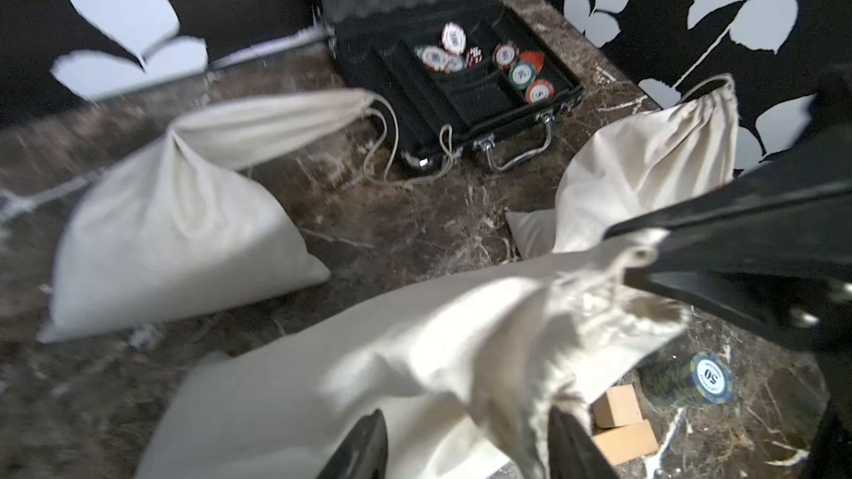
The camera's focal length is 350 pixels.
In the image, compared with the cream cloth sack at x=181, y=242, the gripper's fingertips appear lower.
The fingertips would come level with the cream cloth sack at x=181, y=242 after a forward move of 13.7 centimetres.
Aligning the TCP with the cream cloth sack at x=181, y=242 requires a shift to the left.
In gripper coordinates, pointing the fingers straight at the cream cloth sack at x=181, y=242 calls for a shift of 18.2 centimetres left and 2.2 centimetres down.
